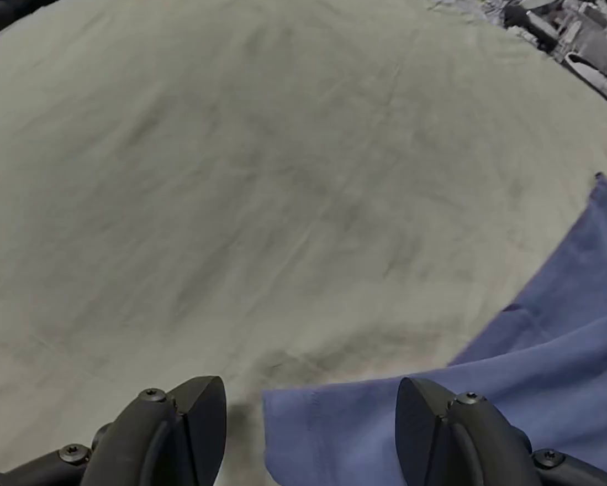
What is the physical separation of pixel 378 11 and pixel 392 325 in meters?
0.505

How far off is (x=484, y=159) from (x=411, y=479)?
246 millimetres

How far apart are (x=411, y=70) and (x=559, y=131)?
0.751 ft

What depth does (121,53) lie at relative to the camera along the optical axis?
257 millimetres

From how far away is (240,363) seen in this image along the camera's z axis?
0.129 metres

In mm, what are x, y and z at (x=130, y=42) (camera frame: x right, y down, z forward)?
(-194, -222, 271)

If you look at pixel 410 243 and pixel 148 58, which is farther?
pixel 148 58

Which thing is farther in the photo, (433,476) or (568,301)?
(568,301)

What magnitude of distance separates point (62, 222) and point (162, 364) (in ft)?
0.350

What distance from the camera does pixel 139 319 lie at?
13.2 centimetres

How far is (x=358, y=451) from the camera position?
11.4 cm

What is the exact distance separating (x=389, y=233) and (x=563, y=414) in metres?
0.157

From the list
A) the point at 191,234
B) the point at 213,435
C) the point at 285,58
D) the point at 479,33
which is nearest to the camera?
the point at 213,435

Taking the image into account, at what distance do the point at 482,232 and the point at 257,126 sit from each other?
17.2 cm

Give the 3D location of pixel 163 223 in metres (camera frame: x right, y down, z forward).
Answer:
(-0.076, -0.010, 0.161)

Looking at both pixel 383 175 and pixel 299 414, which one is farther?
pixel 383 175

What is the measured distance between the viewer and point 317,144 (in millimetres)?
209

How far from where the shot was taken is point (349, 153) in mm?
209

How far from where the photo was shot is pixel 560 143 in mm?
294

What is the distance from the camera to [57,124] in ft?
0.632

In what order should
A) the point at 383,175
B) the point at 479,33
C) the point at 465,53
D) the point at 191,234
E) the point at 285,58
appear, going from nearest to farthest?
the point at 191,234 → the point at 383,175 → the point at 285,58 → the point at 465,53 → the point at 479,33

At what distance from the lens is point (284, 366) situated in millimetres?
131

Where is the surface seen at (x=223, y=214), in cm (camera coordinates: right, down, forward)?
(-4.4, -1.5, 16.9)
